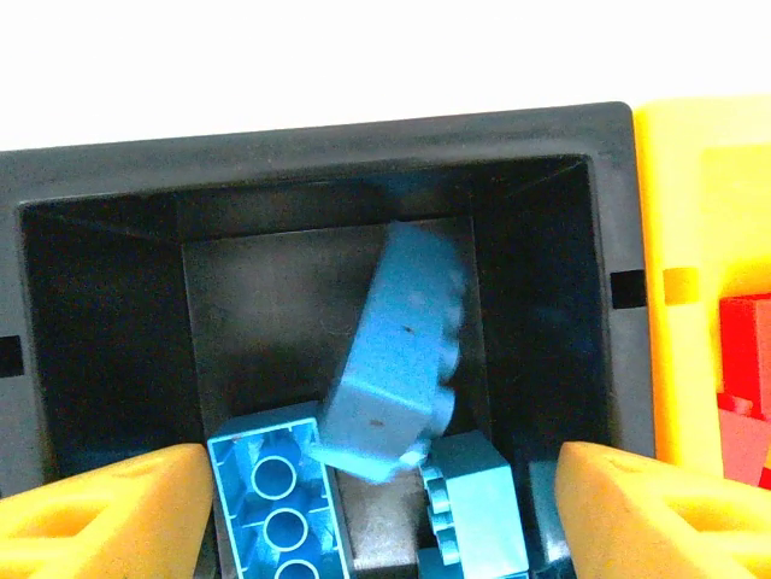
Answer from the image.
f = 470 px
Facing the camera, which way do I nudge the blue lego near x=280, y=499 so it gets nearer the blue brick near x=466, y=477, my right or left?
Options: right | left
left
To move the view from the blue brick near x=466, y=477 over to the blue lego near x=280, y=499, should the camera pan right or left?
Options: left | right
left
